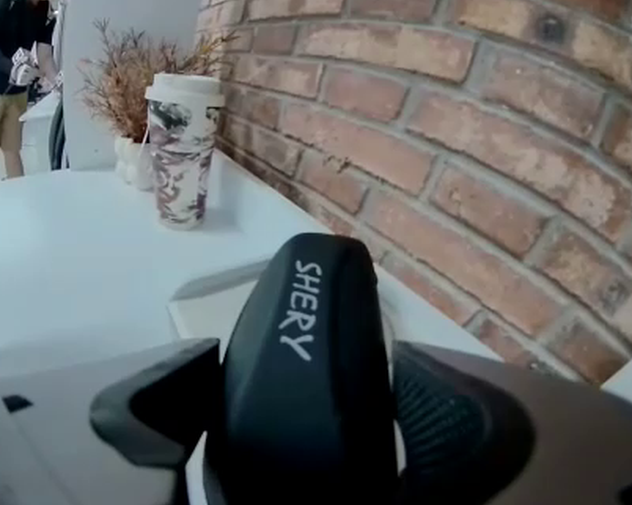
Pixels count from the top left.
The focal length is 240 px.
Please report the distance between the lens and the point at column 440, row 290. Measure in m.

In this image, the depth of the point at column 440, row 290 is roughly 0.248 metres.

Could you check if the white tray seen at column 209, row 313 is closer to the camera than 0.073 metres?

No

